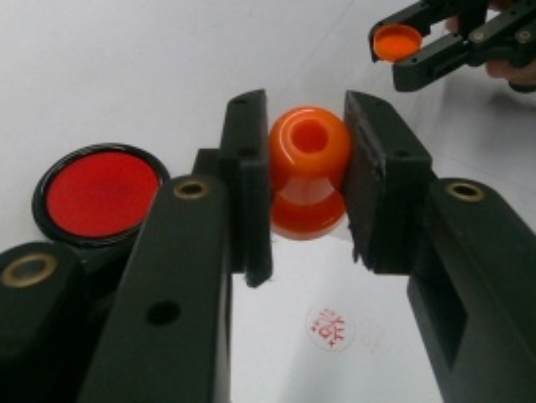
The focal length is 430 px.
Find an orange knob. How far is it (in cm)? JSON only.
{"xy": [308, 134], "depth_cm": 10.1}
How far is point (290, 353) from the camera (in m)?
0.190
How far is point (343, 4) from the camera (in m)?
0.414
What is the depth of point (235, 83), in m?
0.313
